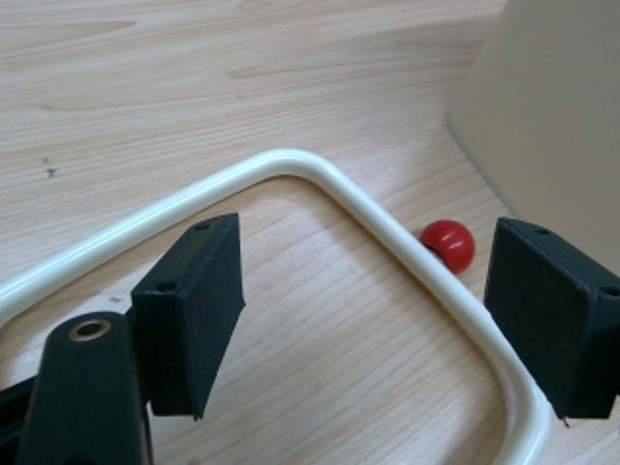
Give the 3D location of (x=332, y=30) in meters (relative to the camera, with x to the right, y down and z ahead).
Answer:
(0.015, -0.129, 0.267)

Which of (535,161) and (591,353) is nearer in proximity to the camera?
(591,353)

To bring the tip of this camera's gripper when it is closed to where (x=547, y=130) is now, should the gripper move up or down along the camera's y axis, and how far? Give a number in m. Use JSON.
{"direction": "up", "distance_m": 0.054}

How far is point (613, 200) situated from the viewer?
6.71 inches

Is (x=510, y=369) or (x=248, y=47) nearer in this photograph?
(x=510, y=369)

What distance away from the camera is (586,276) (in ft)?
0.24

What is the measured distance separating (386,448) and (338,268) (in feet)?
0.24

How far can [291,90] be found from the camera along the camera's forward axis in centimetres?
23.3

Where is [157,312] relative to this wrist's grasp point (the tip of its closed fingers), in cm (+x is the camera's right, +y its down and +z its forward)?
(-4.0, 0.6, -4.1)

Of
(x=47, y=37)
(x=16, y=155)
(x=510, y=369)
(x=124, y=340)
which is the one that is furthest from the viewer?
(x=47, y=37)

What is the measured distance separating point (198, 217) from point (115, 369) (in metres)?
0.13

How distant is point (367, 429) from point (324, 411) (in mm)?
17

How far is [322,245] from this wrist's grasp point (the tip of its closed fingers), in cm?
7.5

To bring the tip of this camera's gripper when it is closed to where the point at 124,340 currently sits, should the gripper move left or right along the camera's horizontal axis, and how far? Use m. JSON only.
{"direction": "left", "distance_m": 0.043}

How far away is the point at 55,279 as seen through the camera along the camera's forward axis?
15.2 cm

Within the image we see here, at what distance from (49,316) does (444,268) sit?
150mm

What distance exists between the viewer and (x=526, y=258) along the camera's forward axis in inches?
3.36

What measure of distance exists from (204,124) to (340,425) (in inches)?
5.89

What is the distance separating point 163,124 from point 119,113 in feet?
0.07

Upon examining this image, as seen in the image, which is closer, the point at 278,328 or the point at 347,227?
the point at 278,328

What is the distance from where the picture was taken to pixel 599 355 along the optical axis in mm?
70

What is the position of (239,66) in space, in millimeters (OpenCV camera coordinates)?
(-39, -92, 235)

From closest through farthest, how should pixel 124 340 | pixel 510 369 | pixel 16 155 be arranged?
1. pixel 124 340
2. pixel 510 369
3. pixel 16 155

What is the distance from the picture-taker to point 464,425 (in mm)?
159

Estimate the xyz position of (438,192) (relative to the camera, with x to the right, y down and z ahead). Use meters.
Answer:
(0.067, -0.021, 0.215)

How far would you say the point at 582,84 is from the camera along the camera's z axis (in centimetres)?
16.7

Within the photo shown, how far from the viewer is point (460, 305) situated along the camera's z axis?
0.17 metres
